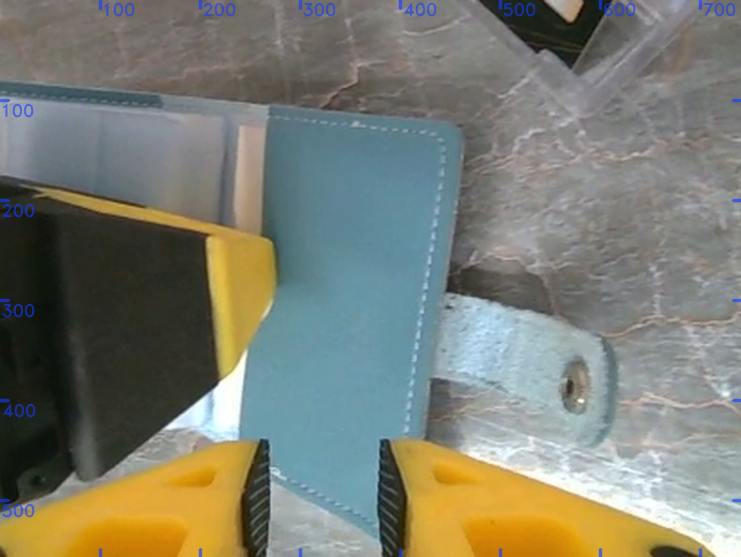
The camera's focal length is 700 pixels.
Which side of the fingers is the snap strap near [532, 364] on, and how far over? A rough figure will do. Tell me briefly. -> About 5 centimetres to the right.
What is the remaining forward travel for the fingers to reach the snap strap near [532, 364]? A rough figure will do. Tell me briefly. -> 6 centimetres in the pointing direction.
